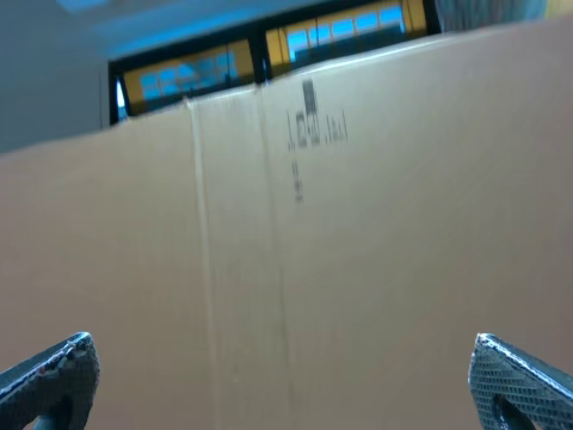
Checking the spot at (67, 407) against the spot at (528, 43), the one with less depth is the spot at (67, 407).
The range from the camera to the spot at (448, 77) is 26.0 inches.
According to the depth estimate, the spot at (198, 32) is 108.2 inches from the camera.
